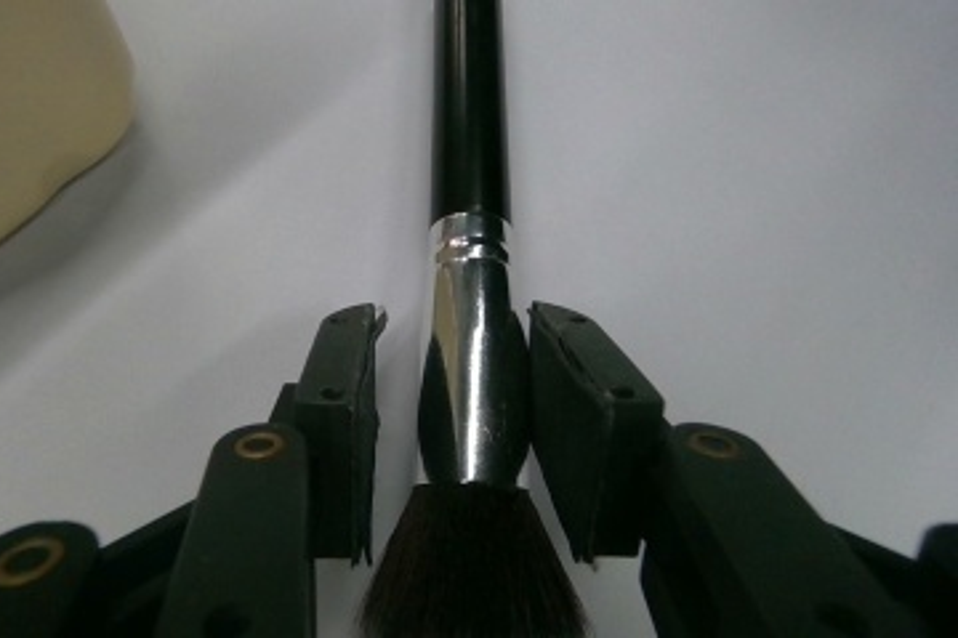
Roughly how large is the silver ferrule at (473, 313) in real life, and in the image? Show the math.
Physical span ≈ 4.2 cm
Opposite edges: (473, 213), (473, 479)
Span in pixels = 479 − 213 = 266 px
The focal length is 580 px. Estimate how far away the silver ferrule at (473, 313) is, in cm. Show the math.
Distance = focal length × physical span ÷ span in pixels = 580 × 4.2 ÷ 266 = 9.2 cm
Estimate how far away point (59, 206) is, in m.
0.126
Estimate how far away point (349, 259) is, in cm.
12.3
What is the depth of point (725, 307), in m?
0.122
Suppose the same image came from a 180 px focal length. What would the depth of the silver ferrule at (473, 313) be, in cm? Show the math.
Distance = focal length × physical span ÷ span in pixels = 180 × 4.2 ÷ 266 = 2.8 cm
